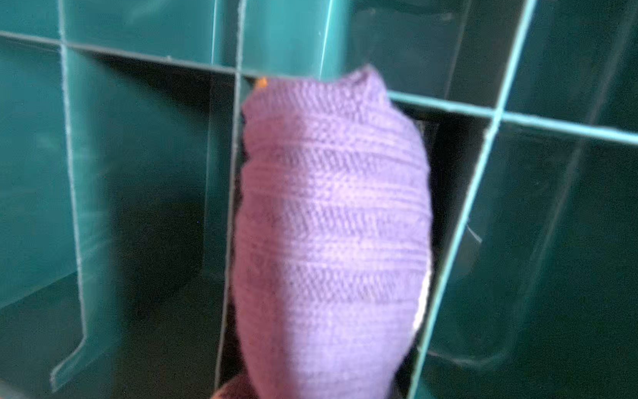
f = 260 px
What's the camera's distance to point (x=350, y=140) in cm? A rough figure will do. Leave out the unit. 5
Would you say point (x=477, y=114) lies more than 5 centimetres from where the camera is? yes
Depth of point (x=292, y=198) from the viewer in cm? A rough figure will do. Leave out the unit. 5
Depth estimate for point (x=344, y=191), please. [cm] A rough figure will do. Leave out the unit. 5
